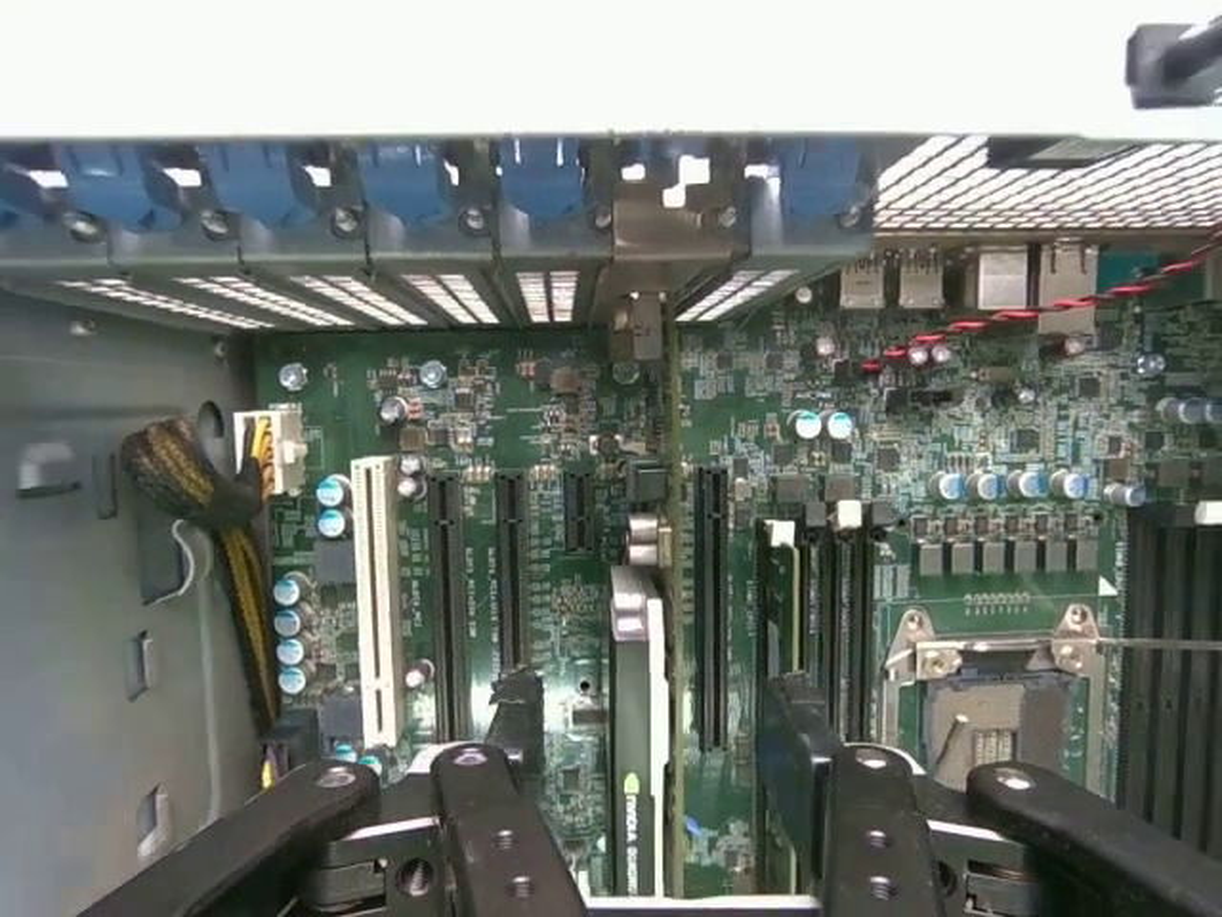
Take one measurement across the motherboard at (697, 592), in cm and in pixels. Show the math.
True span ≈ 27.2 cm
Endpoints: (275, 623), (1124, 561)
Apparent span = sqrt((1124 - 275)^2 + (623 - 561)^2) = 851 px
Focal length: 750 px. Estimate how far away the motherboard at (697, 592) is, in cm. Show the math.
Depth = focal length * true span / apparent span = 750 * 27.2 / 851 = 24.0 cm
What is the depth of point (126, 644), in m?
0.168
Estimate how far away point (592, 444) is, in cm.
23.3
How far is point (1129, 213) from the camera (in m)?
0.186
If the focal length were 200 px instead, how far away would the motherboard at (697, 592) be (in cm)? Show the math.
Depth = focal length * true span / apparent span = 200 * 27.2 / 851 = 6.4 cm
